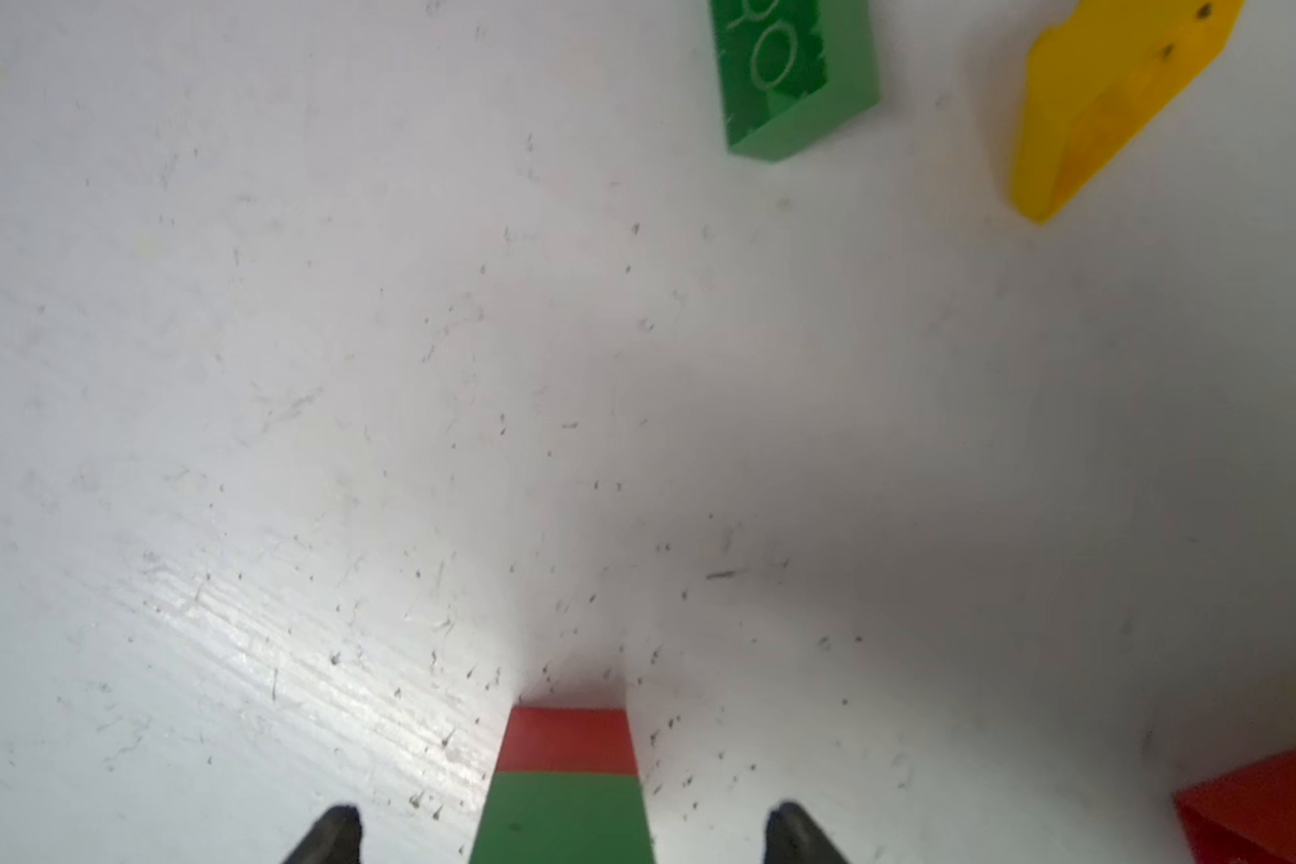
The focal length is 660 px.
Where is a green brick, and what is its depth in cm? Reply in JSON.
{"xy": [789, 1], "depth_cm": 15.5}
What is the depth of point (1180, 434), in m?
0.178
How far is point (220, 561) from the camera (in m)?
0.182
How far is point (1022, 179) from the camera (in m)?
0.167
